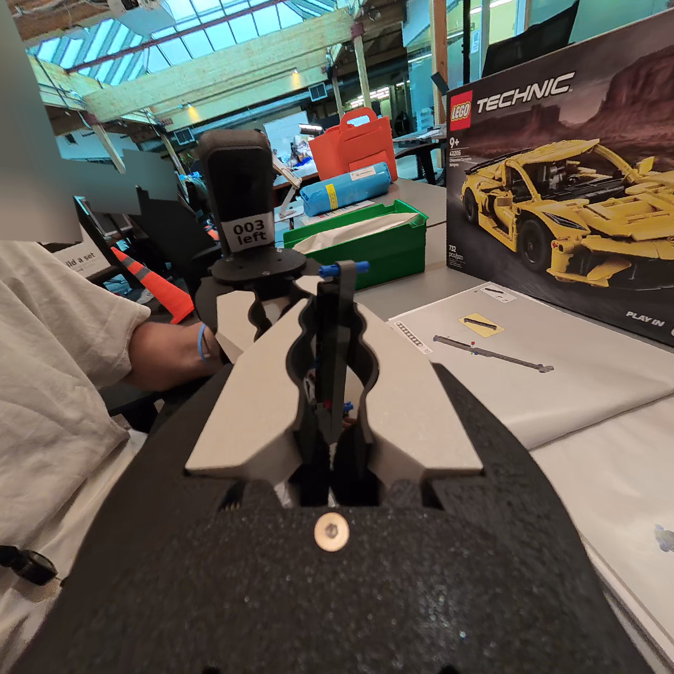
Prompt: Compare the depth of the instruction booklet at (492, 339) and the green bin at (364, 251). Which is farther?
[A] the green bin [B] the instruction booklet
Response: [A] the green bin

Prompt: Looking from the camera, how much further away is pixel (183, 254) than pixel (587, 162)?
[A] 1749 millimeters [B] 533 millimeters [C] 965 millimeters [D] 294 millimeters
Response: [C] 965 millimeters

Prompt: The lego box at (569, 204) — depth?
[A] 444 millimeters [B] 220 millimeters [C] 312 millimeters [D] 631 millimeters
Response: [C] 312 millimeters

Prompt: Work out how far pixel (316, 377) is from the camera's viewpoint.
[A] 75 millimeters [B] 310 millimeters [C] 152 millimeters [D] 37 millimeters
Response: [C] 152 millimeters

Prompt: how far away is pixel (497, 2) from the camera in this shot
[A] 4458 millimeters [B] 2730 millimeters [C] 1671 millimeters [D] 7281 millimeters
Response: [A] 4458 millimeters

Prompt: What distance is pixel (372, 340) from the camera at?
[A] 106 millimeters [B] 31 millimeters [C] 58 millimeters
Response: [A] 106 millimeters

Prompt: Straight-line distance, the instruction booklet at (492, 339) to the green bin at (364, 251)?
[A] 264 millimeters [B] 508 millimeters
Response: [A] 264 millimeters

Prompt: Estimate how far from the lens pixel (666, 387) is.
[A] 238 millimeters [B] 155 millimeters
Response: [A] 238 millimeters

